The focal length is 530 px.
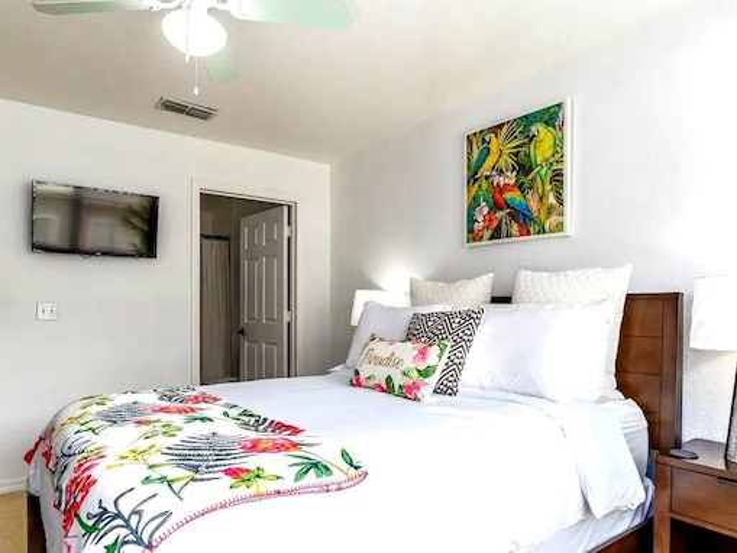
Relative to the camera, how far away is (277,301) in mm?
4591

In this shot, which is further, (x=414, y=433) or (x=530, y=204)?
(x=530, y=204)

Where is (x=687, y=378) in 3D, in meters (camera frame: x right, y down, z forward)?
(1.33, 0.43, 2.15)

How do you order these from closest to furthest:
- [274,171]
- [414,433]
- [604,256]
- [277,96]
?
[414,433] < [604,256] < [277,96] < [274,171]

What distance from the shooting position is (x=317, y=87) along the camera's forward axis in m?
3.06

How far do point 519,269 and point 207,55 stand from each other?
1.81 m

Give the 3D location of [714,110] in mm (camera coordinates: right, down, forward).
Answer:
(1424, -682, 2115)

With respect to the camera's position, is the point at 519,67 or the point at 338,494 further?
the point at 519,67

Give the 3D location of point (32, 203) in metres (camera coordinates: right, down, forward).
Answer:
(-2.06, -0.45, 3.35)

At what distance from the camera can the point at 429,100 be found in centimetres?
324

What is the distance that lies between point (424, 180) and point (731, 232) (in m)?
1.94

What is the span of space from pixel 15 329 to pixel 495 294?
2905mm

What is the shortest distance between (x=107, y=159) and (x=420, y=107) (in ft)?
6.96

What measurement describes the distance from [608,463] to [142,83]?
2993 mm

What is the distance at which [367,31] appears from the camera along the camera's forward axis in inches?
95.1

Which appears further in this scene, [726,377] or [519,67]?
[519,67]

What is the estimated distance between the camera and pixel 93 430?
1.55 meters

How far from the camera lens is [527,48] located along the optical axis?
256 centimetres

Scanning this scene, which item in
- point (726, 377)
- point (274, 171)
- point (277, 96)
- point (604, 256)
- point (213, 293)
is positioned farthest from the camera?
point (213, 293)

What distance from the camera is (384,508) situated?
1.25 meters

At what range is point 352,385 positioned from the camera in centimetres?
243

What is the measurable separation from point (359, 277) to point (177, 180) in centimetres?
153

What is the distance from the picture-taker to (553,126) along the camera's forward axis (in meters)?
2.69
